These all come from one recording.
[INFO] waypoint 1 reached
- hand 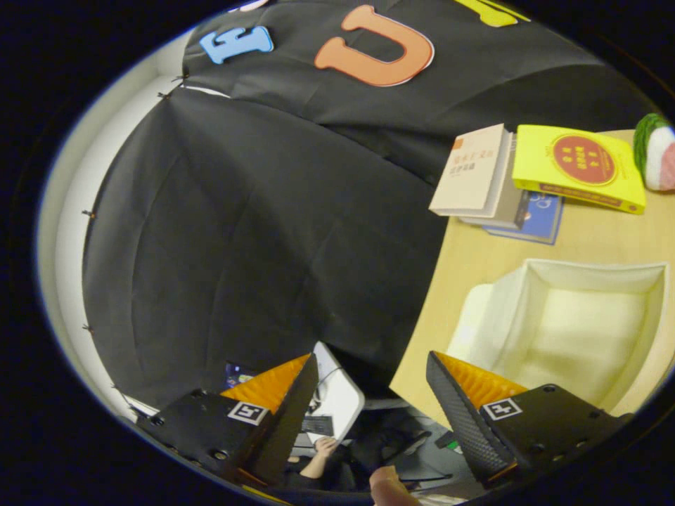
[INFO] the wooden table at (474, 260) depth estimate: 46 centimetres
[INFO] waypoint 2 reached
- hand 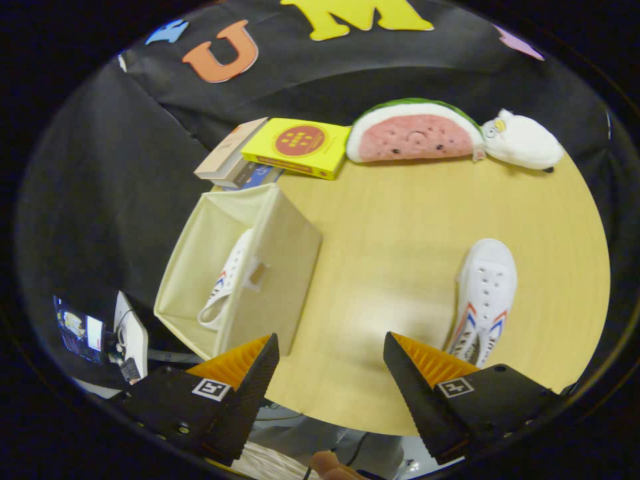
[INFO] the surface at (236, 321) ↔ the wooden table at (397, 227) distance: 30 centimetres
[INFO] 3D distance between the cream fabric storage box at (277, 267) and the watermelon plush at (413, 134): 37 centimetres
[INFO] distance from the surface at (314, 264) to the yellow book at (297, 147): 33 centimetres
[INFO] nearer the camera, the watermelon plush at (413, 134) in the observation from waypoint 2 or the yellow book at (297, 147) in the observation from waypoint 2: the watermelon plush
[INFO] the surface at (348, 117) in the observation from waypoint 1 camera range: 67 centimetres
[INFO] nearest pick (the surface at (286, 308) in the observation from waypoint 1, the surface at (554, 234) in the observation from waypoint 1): the surface at (554, 234) in the observation from waypoint 1
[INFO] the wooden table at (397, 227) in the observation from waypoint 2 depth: 36 centimetres
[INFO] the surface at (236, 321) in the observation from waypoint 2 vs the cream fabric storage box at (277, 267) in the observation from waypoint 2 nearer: the surface at (236, 321) in the observation from waypoint 2
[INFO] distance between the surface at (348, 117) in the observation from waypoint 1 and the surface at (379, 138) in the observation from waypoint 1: 15 centimetres
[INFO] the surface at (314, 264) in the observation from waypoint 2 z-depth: 38 centimetres
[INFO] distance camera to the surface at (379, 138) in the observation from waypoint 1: 72 centimetres
